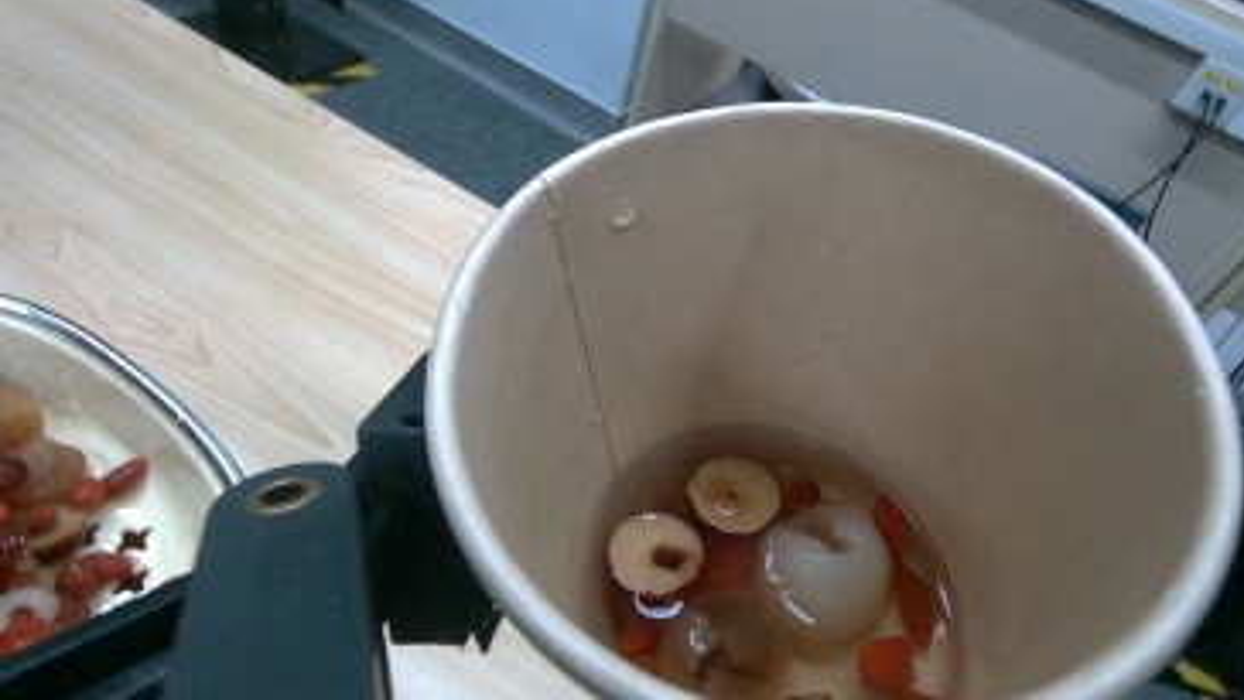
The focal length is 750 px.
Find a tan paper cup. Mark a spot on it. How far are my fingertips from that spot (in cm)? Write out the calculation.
Where the fingertips would meet: pixel (781, 333), depth ≈ 11.2 cm
Tan paper cup: pixel (818, 271), depth ≈ 11.4 cm
Forward = object depth − fingertip depth = 11.4 − 11.2 = 0.2 cm
Right of the fingertips ≈ 0.6 cm
Down from the fingertips ≈ -0.9 cm
Straight-line distance = √(forward² + right² + down²) = √(0.2² + 0.6² + (-0.9)²) = 1.1 cm
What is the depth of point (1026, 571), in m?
0.092
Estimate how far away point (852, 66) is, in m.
1.395
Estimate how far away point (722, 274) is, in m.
0.113
